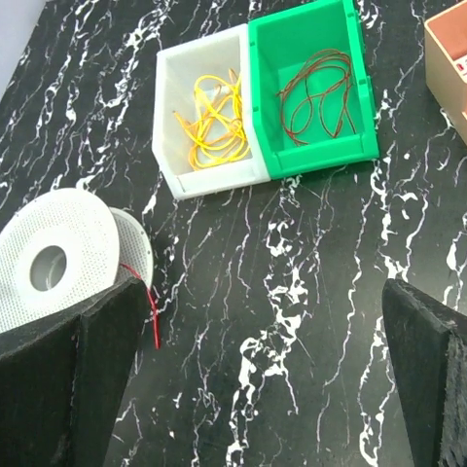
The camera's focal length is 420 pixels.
Horizontally in the photo, is the path from the white perforated spool @ column 63, row 221 to the white plastic box @ column 215, row 53 to the right or to the left?
right
Down or up: in the picture, where is the white plastic box @ column 215, row 53 compared with the white perforated spool @ column 63, row 221?
up
